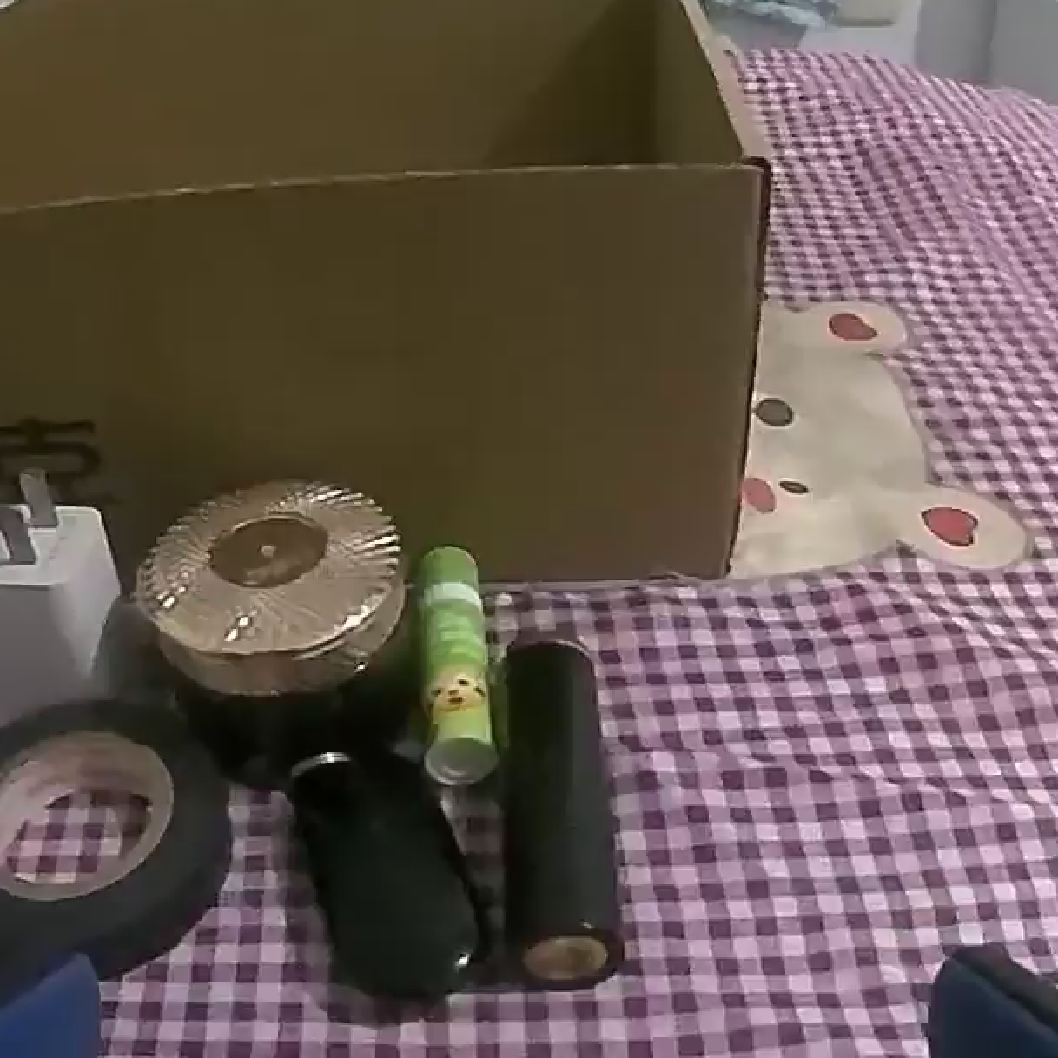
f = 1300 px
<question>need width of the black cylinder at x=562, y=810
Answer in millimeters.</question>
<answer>21 millimeters.</answer>
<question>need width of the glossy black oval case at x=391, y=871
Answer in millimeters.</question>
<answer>29 millimeters.</answer>
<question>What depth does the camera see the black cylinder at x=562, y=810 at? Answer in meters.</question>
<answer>0.240 meters.</answer>
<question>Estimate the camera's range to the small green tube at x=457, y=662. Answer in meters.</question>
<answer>0.277 meters.</answer>
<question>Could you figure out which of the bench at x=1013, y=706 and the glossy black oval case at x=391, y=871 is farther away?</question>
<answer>The bench.</answer>
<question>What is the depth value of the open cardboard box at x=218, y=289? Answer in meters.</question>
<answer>0.253 meters.</answer>
